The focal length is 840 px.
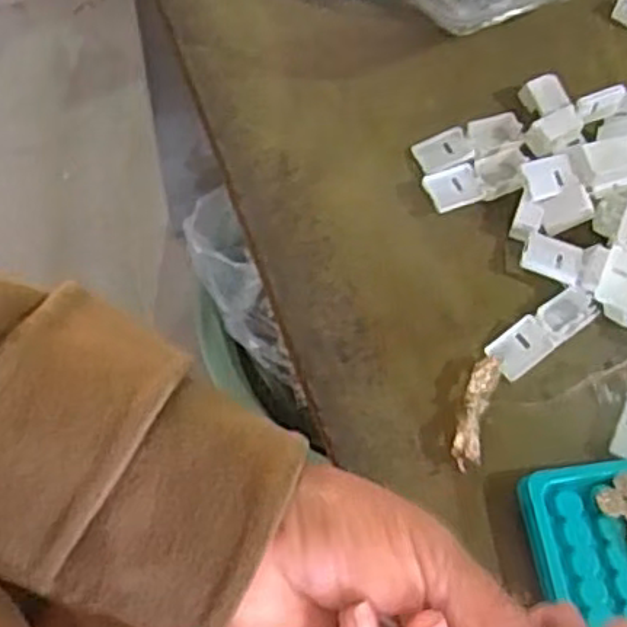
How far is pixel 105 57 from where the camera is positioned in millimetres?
1264

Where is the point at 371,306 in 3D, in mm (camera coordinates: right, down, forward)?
(27, -3, 387)

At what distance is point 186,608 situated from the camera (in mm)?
252

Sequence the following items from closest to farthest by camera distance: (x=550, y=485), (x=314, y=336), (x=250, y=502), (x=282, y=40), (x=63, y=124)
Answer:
1. (x=250, y=502)
2. (x=550, y=485)
3. (x=314, y=336)
4. (x=282, y=40)
5. (x=63, y=124)

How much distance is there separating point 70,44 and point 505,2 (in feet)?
3.374

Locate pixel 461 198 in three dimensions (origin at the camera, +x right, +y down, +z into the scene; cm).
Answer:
(7.0, -5.5, 40.0)

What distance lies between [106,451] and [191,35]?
0.261 metres

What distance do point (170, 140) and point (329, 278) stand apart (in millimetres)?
600

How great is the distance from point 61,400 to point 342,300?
6.31 inches

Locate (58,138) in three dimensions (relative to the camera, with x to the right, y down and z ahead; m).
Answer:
(-0.377, -0.259, 1.251)

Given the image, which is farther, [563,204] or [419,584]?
[563,204]

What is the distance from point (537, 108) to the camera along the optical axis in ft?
1.377

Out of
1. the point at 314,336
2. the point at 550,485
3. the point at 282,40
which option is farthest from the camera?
the point at 282,40

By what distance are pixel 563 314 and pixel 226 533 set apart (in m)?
0.209

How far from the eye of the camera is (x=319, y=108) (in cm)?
41.9

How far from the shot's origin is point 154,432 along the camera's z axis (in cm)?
25.9

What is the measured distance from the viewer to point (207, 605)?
0.250 metres

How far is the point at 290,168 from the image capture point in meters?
0.408

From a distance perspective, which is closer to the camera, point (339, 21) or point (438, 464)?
point (438, 464)

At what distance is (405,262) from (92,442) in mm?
191

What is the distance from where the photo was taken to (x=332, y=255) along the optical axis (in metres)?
0.394

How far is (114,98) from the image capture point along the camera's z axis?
1.241 meters

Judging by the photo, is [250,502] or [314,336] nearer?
[250,502]
